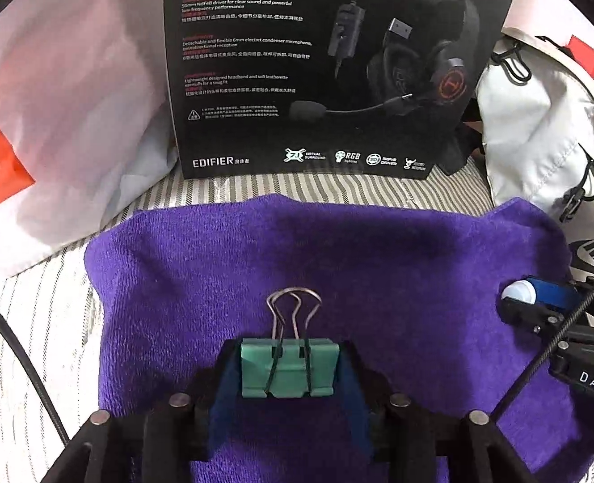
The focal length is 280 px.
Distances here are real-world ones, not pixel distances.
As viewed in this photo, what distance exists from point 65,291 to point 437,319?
23.2cm

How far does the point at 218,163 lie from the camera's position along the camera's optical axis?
7.15 inches

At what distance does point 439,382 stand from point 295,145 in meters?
0.173

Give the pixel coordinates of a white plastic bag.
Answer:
[47,100]

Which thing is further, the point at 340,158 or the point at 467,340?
the point at 340,158

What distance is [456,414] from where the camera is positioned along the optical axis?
0.361ft

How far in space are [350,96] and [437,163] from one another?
15.3 centimetres

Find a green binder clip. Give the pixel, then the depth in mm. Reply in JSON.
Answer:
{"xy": [289, 370], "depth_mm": 104}

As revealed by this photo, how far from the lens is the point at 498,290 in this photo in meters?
0.162

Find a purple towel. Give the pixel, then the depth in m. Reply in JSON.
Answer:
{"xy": [382, 258], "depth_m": 0.150}

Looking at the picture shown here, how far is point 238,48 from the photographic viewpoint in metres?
0.119

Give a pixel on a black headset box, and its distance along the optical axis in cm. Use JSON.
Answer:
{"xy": [316, 57], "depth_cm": 13.1}

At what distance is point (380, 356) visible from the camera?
0.416 feet

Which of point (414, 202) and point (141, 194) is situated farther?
point (414, 202)

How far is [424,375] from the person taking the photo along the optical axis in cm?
12.2

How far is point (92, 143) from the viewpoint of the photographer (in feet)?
0.344

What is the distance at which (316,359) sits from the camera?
0.347 ft

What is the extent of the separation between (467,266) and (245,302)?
0.489 feet

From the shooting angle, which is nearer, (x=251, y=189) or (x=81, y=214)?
(x=81, y=214)

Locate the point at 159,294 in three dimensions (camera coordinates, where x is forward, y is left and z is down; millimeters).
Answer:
(111, 62, 23)

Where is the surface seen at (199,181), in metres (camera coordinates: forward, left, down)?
(0.189, 0.071, -0.046)
